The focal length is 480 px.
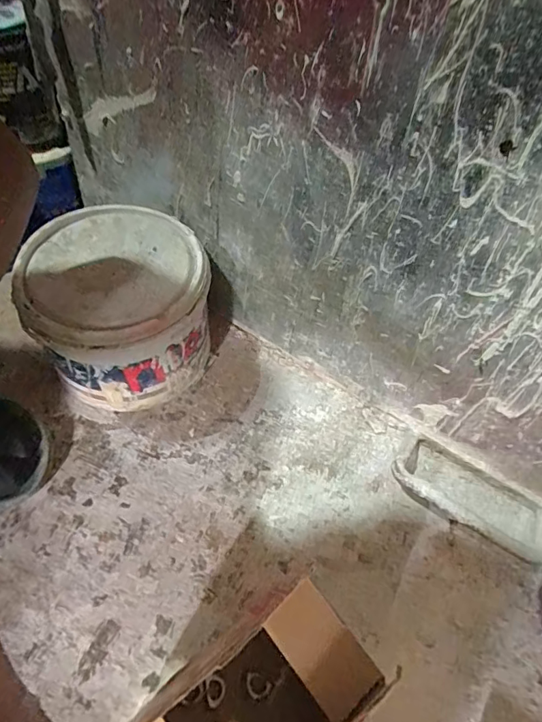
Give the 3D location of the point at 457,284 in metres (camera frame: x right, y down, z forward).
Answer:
(0.140, -0.058, 0.360)

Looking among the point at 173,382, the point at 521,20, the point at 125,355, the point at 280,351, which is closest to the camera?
the point at 521,20

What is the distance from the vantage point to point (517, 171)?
11.13 inches

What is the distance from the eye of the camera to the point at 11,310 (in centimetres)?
57.0

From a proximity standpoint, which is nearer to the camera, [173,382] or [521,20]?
[521,20]

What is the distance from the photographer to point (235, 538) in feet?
1.47

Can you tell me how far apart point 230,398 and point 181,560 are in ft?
0.56

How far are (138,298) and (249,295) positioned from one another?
13.9 centimetres

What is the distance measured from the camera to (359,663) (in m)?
0.35

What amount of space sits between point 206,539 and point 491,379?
11.36 inches

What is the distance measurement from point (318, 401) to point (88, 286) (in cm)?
26.5

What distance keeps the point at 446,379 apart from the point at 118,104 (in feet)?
1.32

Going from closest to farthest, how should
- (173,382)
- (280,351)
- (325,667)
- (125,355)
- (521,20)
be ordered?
(521,20) < (325,667) < (125,355) < (173,382) < (280,351)

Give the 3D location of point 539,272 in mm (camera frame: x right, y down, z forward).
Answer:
(178, -59, 316)

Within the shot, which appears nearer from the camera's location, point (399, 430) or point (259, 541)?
point (259, 541)

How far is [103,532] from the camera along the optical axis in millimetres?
443

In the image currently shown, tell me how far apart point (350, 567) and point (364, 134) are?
1.192 ft

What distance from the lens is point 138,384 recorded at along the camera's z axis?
475 millimetres

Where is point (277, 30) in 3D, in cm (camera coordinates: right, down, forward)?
(0.4, -22.3, 31.4)

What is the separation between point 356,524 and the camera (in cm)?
46.8

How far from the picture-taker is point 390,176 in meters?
0.33

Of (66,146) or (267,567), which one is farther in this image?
(66,146)

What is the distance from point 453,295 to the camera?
36.8 cm
